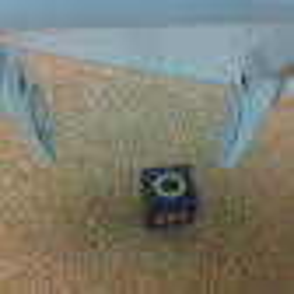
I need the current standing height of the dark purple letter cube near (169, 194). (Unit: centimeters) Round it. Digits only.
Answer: 4
